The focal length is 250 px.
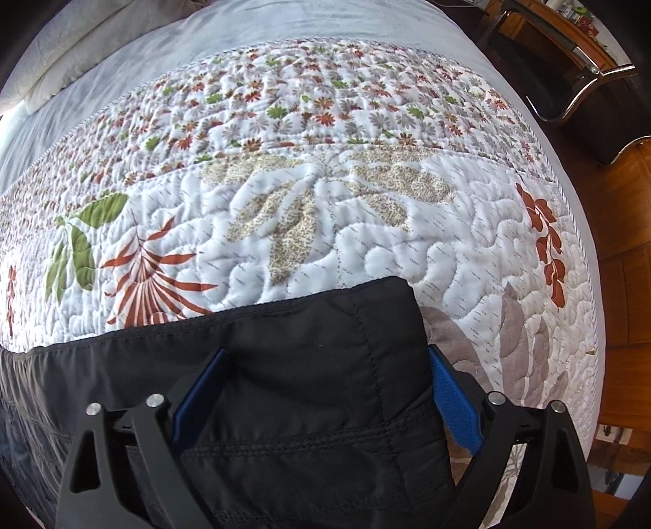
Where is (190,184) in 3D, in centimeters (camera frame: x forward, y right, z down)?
(13.4, -8.5, -5.9)

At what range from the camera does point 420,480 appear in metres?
0.09

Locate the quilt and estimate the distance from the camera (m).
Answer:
[326,183], 0.134 m

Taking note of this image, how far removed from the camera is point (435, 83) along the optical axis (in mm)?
165

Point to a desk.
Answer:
(570, 61)

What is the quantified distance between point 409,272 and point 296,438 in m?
0.10

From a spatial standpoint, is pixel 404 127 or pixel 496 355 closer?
pixel 496 355

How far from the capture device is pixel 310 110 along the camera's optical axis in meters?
0.15

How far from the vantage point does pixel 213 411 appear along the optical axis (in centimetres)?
10.4

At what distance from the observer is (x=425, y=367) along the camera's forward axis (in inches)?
4.09

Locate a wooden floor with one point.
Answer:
[623,244]

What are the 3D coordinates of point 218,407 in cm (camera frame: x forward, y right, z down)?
(10.4, -5.3, 6.4)

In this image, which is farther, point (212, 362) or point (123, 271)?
point (123, 271)

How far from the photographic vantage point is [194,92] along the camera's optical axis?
154 millimetres

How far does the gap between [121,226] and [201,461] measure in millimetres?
158

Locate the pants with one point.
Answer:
(346, 366)

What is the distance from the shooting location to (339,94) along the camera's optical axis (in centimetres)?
15.2

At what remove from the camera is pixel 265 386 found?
107 mm

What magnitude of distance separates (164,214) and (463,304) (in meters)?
0.18

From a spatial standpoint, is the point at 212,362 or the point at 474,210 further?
the point at 474,210

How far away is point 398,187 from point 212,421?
164 mm
